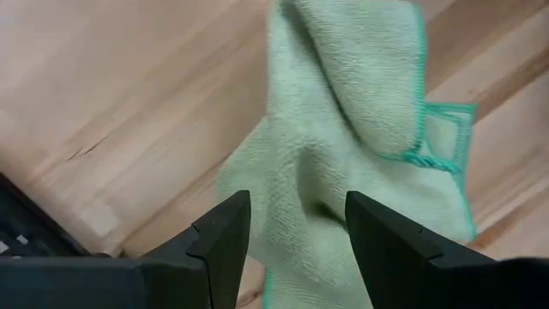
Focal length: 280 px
What's the extra depth of the point at <159, 128> beyond the point at <414, 144>? Round it.

5 cm

Need depth of the point at <515, 64> from the camera. Round it.

21 cm

The point at <530, 69> is how far from the camera? Round it.

22 cm

Checking: how far is the point at <515, 64> from the point at <414, 144>? Round it.

14 cm

the depth at the point at <116, 139>? Round it.

20 cm

What's the distance from my viewpoint to the point at <288, 31>? Round it.

15 cm

camera to the point at <270, 286> distance pls
Round it.

23 cm

